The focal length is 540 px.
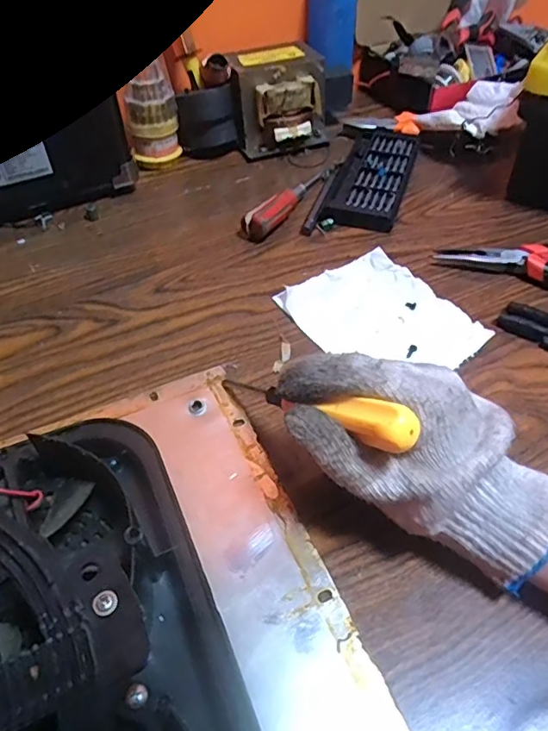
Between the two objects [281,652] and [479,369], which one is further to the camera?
[479,369]

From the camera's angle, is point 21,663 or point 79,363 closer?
point 21,663

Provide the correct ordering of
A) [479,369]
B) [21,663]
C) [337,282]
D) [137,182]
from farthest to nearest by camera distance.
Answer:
1. [137,182]
2. [337,282]
3. [479,369]
4. [21,663]

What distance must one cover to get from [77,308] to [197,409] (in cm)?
14.3

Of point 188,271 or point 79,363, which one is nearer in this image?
point 79,363

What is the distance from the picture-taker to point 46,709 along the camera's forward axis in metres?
0.177

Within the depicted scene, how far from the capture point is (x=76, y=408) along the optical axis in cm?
35.0

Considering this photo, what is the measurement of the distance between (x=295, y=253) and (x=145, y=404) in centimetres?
19.1

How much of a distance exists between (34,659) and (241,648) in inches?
3.85

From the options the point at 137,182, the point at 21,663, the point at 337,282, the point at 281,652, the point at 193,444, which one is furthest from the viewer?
the point at 137,182

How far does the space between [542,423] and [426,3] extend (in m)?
0.541

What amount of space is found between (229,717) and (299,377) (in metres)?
0.146

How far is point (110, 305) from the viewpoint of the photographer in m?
0.417

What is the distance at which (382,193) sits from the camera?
48.9 centimetres

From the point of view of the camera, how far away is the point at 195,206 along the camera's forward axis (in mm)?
505

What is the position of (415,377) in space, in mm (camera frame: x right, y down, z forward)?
(66, 5, 251)

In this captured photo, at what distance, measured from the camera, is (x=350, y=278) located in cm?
42.8

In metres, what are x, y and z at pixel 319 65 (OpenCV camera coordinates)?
(0.044, -0.292, 0.527)

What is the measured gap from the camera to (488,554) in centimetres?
25.3

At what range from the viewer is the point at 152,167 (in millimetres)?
543

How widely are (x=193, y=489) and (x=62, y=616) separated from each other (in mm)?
119

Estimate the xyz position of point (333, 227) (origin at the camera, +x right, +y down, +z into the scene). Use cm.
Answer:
(5.3, -12.2, 47.6)

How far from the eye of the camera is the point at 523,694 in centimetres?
24.2
